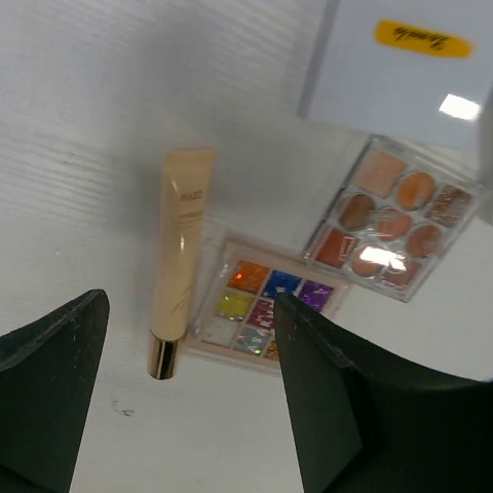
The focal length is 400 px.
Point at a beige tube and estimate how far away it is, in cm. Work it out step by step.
Pixel: (179, 241)
Edges: (158, 260), (196, 266)
Size in pixels = √((196 - 158)² + (266 - 260)²) = 38 px
Real size ≈ 1.9 cm
Distance = focal length × real size / size in pixels = 400 × 1.9 / 38 = 20.0 cm
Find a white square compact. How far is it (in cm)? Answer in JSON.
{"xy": [399, 62], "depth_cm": 15.6}
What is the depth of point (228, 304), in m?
0.213
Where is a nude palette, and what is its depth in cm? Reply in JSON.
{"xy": [391, 218], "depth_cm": 19.5}
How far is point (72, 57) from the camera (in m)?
0.158
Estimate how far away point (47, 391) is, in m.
0.095
